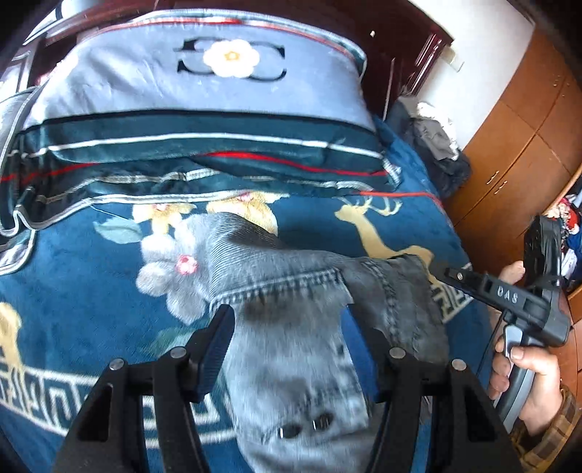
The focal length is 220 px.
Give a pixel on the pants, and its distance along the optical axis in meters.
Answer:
(291, 328), 0.144 meters

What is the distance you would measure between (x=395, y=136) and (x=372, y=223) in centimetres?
31.6

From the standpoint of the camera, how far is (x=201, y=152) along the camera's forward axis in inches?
10.25

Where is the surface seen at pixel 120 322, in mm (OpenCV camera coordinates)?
(-151, 66, 153)

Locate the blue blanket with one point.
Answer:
(73,291)

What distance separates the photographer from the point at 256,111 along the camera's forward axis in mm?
271

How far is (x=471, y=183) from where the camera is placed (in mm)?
1027

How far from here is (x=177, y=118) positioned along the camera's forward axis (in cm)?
23.5

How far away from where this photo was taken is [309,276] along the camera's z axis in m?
0.162

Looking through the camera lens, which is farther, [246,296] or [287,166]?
[287,166]

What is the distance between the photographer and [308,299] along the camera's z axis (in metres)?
0.154

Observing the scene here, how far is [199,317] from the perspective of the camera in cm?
18.2

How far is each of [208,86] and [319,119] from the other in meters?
0.172

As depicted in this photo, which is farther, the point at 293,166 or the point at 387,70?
the point at 387,70

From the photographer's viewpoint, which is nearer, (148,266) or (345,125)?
(148,266)

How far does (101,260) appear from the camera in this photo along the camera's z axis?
17.2 cm

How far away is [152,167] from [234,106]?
13.9 centimetres

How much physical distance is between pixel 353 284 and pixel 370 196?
9.00 inches

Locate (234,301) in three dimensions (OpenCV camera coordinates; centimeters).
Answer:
(-3.7, 3.6, 15.2)
